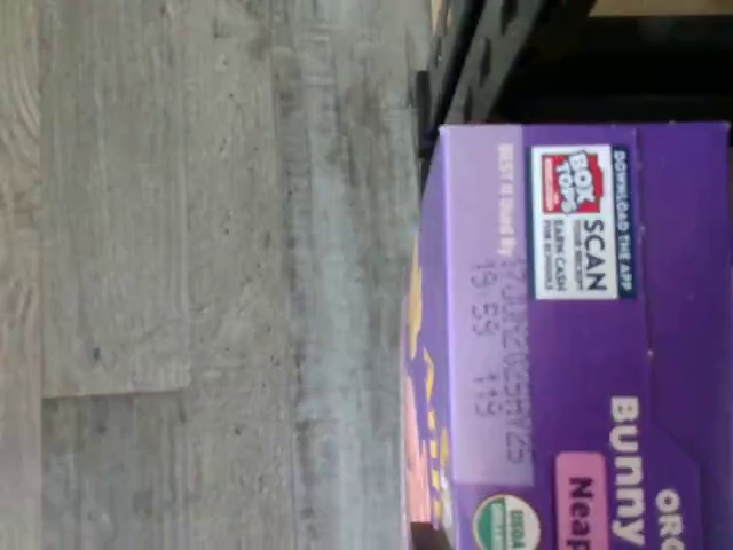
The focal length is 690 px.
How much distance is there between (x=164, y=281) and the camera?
0.412m

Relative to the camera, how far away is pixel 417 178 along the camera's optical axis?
427mm

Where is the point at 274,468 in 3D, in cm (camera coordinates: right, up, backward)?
(-5.9, -10.4, -40.1)

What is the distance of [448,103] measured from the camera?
1.111 ft

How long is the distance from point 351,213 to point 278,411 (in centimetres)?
12.6

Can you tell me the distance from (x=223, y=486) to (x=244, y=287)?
11.6 centimetres

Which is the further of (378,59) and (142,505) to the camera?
(378,59)

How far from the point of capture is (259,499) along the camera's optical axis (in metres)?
0.398

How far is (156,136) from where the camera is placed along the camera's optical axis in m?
0.423

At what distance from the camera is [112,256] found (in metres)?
0.413

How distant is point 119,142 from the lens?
421 millimetres

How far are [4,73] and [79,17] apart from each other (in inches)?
2.25

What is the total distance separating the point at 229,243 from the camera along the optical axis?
41.6 cm

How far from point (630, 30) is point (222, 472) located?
1.011 feet

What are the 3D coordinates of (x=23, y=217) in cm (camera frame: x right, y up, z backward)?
(-21.0, 4.2, -41.4)

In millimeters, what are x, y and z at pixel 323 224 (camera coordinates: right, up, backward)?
(-32, 39, -421)

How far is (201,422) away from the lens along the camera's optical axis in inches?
15.82

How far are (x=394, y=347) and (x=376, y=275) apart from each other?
0.045 m

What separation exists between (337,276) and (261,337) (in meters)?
0.058

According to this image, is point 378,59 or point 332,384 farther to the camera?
point 378,59

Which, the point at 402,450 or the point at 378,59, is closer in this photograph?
the point at 402,450
